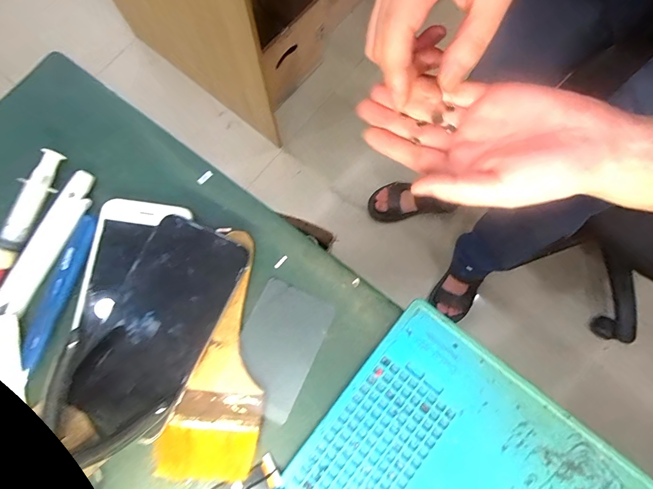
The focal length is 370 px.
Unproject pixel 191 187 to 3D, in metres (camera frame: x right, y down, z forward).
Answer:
(-0.103, -0.043, 0.282)

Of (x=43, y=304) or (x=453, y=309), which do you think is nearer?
(x=43, y=304)

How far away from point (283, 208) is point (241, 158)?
0.20m

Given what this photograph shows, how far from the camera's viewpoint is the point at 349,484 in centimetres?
24.7

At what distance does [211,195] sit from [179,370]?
127 millimetres

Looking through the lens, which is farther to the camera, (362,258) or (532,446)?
(362,258)

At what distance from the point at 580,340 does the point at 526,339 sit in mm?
134

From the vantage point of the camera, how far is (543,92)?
9.69 inches

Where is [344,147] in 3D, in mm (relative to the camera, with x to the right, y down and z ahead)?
(54, -293, 1114)

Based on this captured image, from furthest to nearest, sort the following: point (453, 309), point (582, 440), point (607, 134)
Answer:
point (453, 309)
point (582, 440)
point (607, 134)

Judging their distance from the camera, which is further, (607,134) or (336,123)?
(336,123)

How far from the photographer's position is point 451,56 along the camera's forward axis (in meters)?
0.23

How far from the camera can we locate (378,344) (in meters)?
0.26

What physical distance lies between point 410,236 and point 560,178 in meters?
0.86

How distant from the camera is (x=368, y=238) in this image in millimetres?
1068

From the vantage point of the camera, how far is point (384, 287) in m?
1.05

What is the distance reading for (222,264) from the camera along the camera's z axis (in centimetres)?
26.3

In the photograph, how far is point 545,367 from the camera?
100.9cm

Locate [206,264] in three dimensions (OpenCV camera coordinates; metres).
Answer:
(-0.085, 0.014, 0.261)

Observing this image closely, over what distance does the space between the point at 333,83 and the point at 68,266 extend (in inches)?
41.76

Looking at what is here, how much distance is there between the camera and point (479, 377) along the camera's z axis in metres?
0.26

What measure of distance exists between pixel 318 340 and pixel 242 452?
0.09 metres

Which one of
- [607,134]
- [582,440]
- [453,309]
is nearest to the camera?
[607,134]
